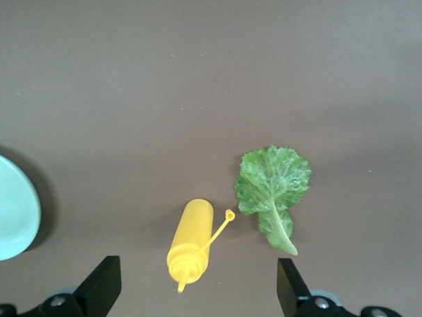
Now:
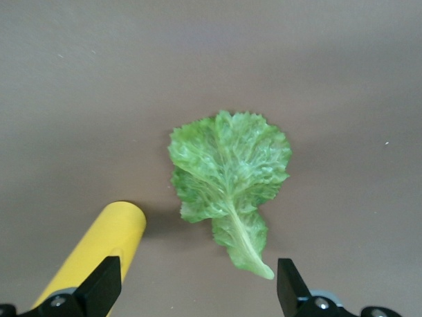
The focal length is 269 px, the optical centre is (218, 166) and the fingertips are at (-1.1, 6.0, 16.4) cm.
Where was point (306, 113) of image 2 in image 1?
[321, 149]
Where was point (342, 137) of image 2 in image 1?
[343, 165]
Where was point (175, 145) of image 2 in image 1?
[244, 163]
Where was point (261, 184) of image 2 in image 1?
[292, 191]
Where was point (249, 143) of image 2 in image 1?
[286, 165]
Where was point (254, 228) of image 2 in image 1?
[285, 221]
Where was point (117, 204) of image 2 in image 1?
[197, 201]
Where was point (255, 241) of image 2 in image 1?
[286, 229]
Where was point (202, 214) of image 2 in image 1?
[253, 209]
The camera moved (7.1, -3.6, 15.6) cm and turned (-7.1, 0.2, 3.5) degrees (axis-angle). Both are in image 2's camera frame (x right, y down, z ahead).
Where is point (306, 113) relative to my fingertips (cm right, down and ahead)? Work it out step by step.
Match in image 1: (321, 149)
Lens distortion: small, but the parallax is too slight for a reliable depth
Estimated depth ~ 24.4 cm
Right of the camera = (x - centre x) * depth / focal length = (306 - 218) * 24.4 / 269 = 8.0 cm
Down from the camera = (y - centre y) * depth / focal length = (113 - 166) * 24.4 / 269 = -4.8 cm
From the fingertips = (right, down, depth) - fingertips = (8.0, -4.8, 24.4) - (-1.1, 6.0, 16.4) = (9.1, -10.8, 8.0) cm
Would the fingertips close on that exact spot? no
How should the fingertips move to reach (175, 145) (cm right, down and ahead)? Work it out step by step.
Match in image 1: (244, 163)
Lens distortion: small
Without the rotation = (244, 163) rotated by (7.1, -0.2, -3.5) degrees = (242, 128)
Parallax in x = 242 - 175 = 67 px
Pixels from centre = 242 - 218 = 24 px
Depth = (focal length * move right - pixels from centre * move ahead) / parallax = (269 * 7.1 - 24 * 15.6) / 67 = (1909.9 - 374.4) / 67 = 1535.5 / 67 = 22.9 cm
Right of the camera = (x - centre x) * depth / focal length = (175 - 218) * 22.9 / 269 = -3.7 cm
Down from the camera = (y - centre y) * depth / focal length = (145 - 166) * 22.9 / 269 = -1.8 cm
From the fingertips = (right, down, depth) - fingertips = (-3.7, -1.8, 22.9) - (-1.1, 6.0, 16.4) = (-2.6, -7.8, 6.5) cm
Would the fingertips close on that exact spot? no
